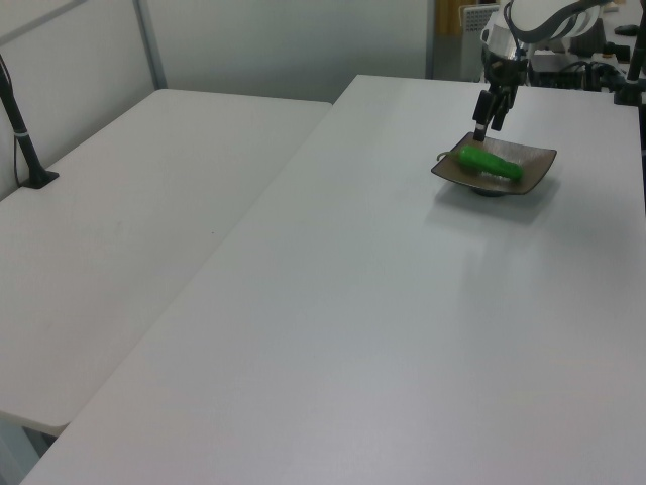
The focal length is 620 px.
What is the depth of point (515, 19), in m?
1.038
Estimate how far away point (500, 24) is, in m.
1.159
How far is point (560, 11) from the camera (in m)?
0.990
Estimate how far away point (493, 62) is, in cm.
119.6
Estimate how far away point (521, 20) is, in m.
1.029
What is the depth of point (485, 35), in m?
1.243
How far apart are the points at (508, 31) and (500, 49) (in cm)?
3.4
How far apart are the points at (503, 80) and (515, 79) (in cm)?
2.3
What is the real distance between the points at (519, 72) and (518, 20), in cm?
16.7
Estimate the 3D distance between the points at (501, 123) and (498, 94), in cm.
11.3
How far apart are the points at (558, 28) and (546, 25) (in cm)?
2.9
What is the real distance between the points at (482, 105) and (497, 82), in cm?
5.3
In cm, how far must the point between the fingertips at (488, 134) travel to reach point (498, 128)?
4.4
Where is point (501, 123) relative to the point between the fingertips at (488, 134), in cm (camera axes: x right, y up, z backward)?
3.3, 2.7, -2.0
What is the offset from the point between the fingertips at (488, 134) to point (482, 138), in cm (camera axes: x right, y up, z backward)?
-2.2, -1.6, 4.3
